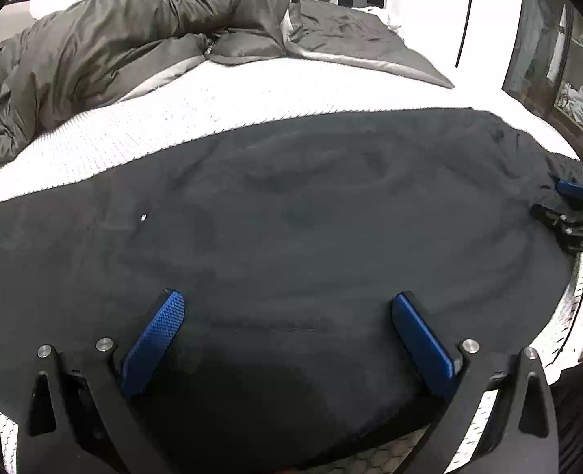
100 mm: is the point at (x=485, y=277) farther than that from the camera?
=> yep
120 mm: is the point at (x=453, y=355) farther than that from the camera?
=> nope
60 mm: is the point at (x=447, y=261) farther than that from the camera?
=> yep
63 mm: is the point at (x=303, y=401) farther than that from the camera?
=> yep
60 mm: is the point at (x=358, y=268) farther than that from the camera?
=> yep
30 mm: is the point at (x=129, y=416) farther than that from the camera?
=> yep
